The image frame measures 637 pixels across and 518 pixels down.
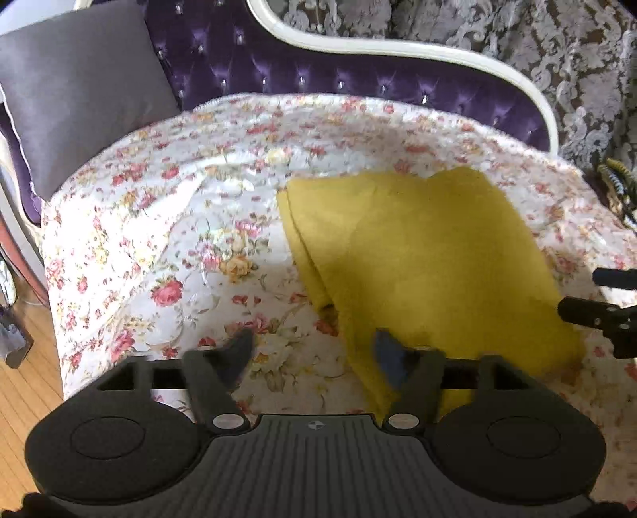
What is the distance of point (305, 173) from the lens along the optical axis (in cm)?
34.7

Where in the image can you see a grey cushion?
(75,87)

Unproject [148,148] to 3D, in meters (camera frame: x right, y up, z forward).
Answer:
(-0.279, 0.199, 0.416)

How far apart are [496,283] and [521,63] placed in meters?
0.680

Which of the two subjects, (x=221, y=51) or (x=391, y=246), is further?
(x=221, y=51)

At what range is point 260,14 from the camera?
52.4cm

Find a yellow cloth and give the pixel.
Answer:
[430,262]

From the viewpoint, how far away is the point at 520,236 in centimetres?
20.0

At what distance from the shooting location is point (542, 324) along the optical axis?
0.494 ft

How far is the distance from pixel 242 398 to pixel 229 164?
30.7 cm

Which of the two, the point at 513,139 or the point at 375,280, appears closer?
the point at 375,280

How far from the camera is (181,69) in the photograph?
56.3 centimetres

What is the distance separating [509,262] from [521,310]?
0.040 meters

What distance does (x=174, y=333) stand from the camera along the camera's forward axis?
19.0cm

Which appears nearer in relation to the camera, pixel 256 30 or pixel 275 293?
pixel 275 293

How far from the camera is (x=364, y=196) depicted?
0.807ft

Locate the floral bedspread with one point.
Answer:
(159, 238)

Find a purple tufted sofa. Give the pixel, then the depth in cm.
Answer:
(318, 75), 59.3 cm

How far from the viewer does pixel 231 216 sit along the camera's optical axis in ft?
0.940

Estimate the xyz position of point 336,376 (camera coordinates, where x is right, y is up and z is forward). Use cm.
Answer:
(1.2, -5.9, 15.3)

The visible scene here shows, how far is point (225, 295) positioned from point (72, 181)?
0.410 metres
